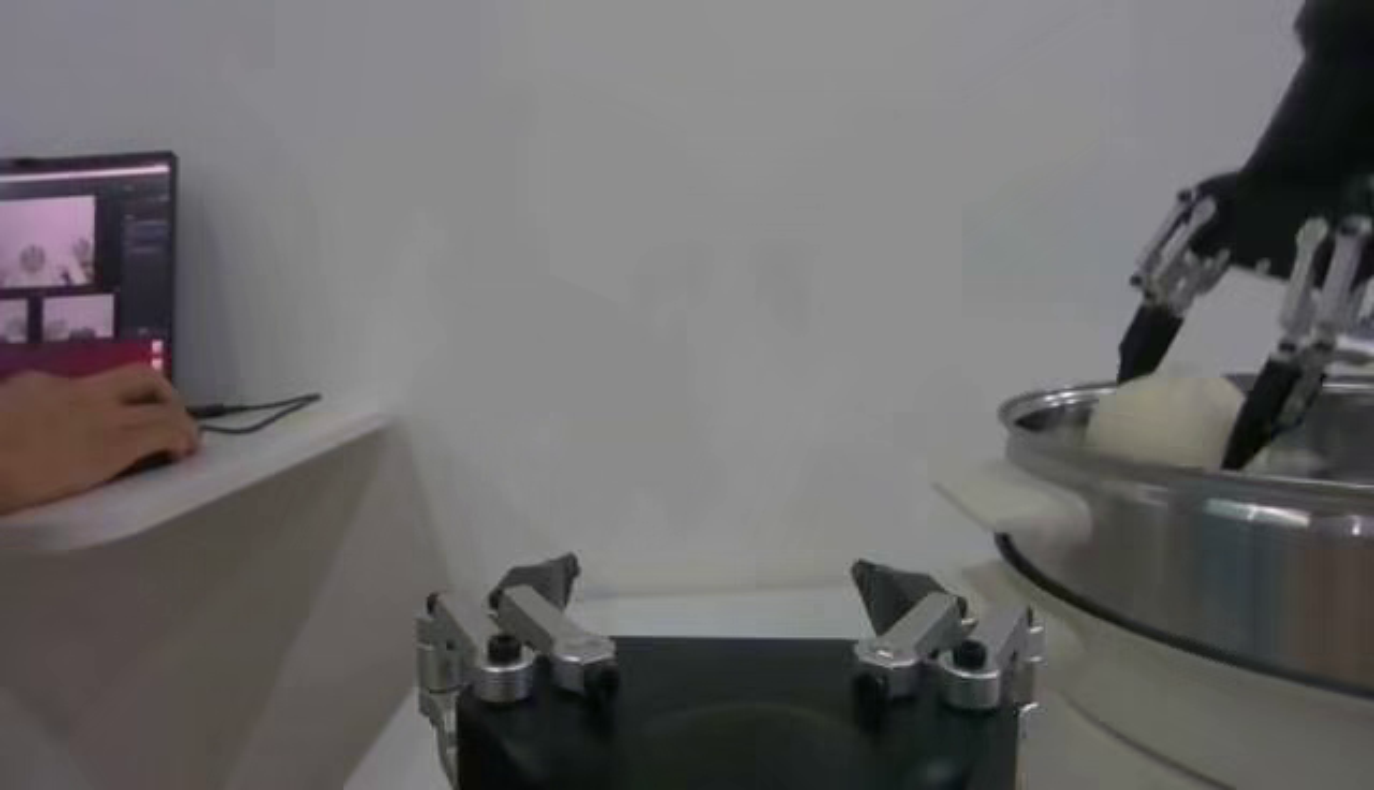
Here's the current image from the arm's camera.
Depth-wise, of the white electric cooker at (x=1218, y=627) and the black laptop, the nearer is the white electric cooker.
